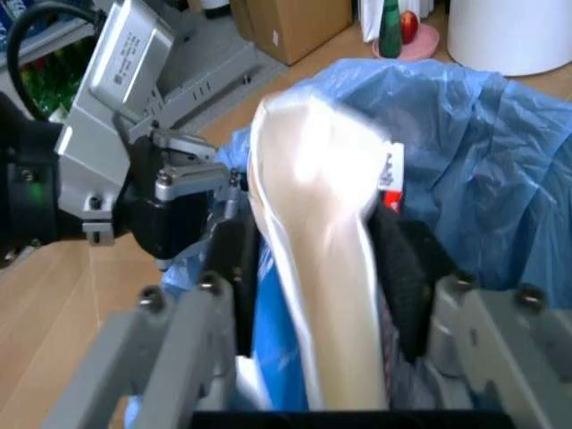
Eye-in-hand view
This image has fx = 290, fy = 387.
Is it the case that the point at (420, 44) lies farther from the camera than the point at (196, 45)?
nope

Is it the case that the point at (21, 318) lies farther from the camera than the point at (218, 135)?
nope

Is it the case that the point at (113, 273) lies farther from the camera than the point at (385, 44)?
nope

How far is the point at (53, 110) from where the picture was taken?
91.0 centimetres

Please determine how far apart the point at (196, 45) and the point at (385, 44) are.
102.1 centimetres

